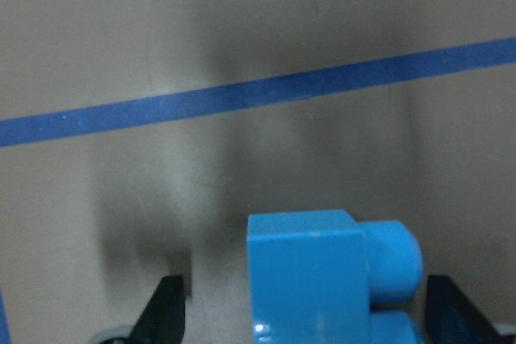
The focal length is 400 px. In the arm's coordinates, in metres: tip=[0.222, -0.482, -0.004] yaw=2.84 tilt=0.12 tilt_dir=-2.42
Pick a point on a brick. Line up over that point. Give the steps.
Brick: pixel (303, 268)
Spot straight below the gripper: (308, 282)
Error right in the picture: about -0.006 m
Error up in the picture: about 0.018 m
Picture right, in the arm's axes = (cos(yaw), sin(yaw)) = (cos(2.84), sin(2.84)) = (-0.955, 0.297)
Picture up, in the arm's axes = (-sin(yaw), cos(yaw)) = (-0.297, -0.955)
Move = error right * picture right + error up * picture up = -0.006 * (-0.955, 0.297) + 0.018 * (-0.297, -0.955) = (0.000, -0.019) m
New position = tip + move = (0.222, -0.482) + (0.000, -0.019) = (0.222, -0.501) m
Length of the move = sqrt(0.000^2 + (-0.019)^2) = 0.019 m
Lined up before moving (within 0.02 m)? 0.019 < 0.02, so yes
